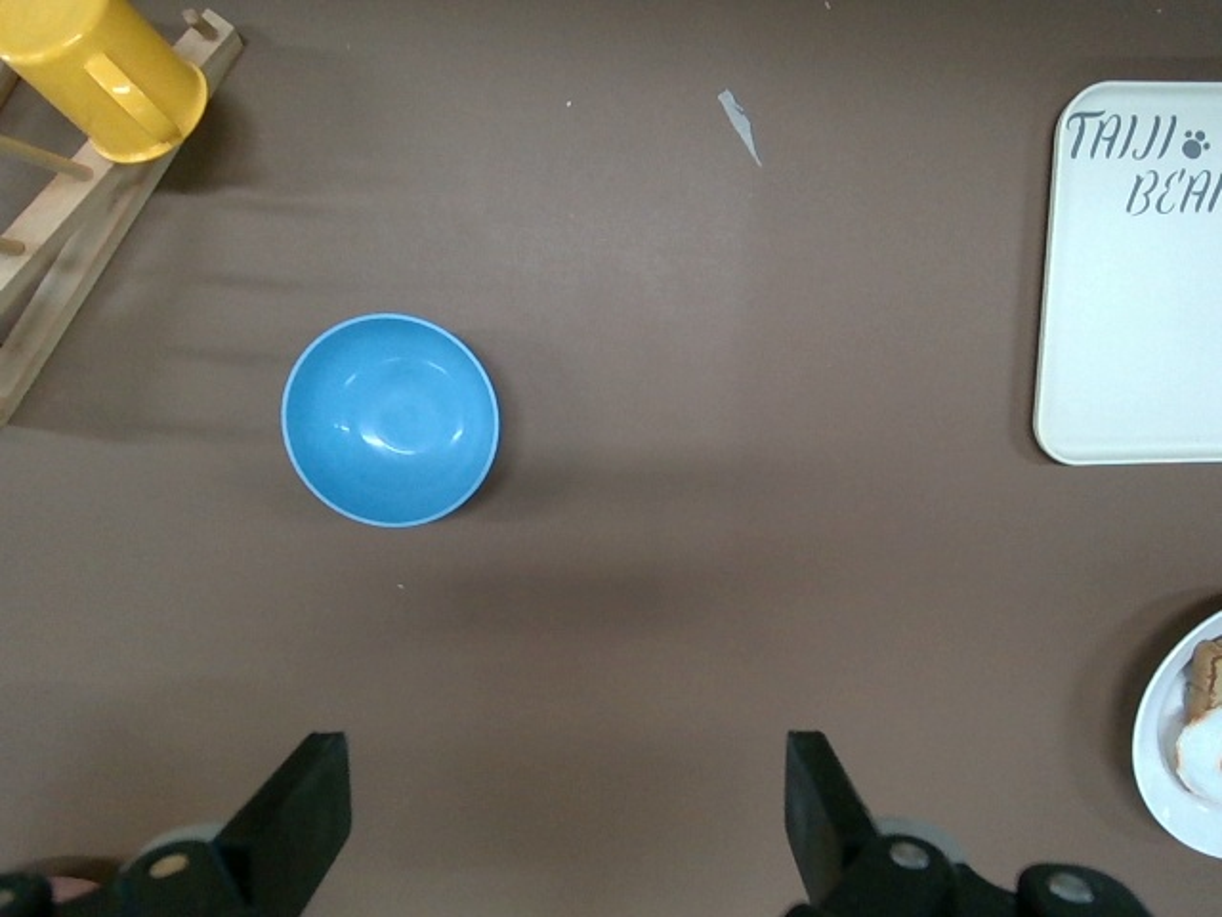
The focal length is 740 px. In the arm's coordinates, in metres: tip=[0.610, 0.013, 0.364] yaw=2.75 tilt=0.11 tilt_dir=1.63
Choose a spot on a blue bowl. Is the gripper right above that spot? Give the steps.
Blue bowl: pixel (388, 411)
Spot straight below the gripper: (576, 457)
Offset right in the image ≈ -0.126 m
Offset up in the image ≈ 0.037 m
Image right, in the arm's axes = (cos(yaw), sin(yaw)) = (cos(2.75), sin(2.75)) = (-0.924, 0.382)
Image up, in the arm's axes = (-sin(yaw), cos(yaw)) = (-0.382, -0.924)
Move = offset right × image right + offset up × image up = -0.126 × (-0.924, 0.382) + 0.037 × (-0.382, -0.924) = (0.102, -0.082) m
New position = tip + move = (0.610, 0.013) + (0.102, -0.082) = (0.712, -0.069) m
Length of the move = √(0.102² + (-0.082)²) = 0.131 m
Lined up (within 0.02 m)? 0.131 ≥ 0.02, so no
